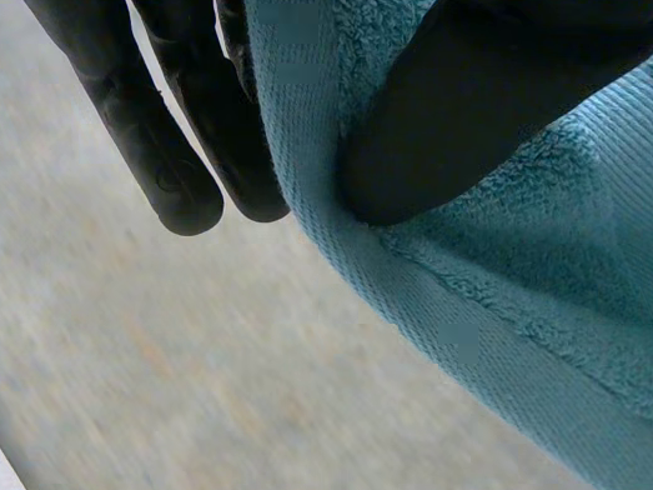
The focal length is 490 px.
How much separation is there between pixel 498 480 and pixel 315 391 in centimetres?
25.2

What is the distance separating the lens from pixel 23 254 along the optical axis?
2.287 ft

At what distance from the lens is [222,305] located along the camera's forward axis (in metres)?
0.674

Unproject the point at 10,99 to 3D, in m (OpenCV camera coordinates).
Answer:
(-0.492, -0.227, 0.742)

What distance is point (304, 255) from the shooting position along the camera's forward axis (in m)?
0.686

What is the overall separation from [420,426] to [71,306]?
0.499m

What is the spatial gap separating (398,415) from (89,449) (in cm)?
40.5

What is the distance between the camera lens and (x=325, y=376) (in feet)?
2.134

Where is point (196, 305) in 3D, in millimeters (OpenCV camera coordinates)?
(-179, 83, 675)

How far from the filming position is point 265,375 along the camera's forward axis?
2.141ft

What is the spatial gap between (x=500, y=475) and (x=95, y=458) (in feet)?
1.693

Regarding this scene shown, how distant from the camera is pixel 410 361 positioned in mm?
653

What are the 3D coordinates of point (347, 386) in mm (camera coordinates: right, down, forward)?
(27, 185, 647)

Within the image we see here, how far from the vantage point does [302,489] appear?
62.1 centimetres

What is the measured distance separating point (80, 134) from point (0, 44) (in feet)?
0.709

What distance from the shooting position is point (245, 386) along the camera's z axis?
0.650 meters

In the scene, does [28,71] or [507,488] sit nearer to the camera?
[507,488]

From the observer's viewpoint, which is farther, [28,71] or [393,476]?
[28,71]

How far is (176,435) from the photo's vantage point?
0.640 metres

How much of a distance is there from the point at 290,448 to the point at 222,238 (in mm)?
294

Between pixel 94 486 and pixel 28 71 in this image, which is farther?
pixel 28 71
